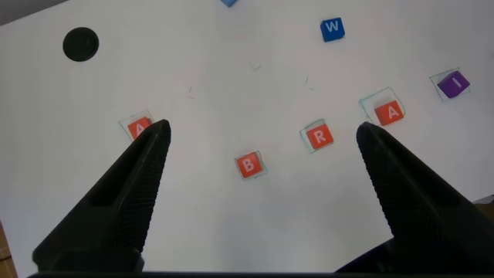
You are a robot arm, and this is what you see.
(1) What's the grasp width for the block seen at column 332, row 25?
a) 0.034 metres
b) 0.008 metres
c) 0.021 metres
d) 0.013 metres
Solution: a
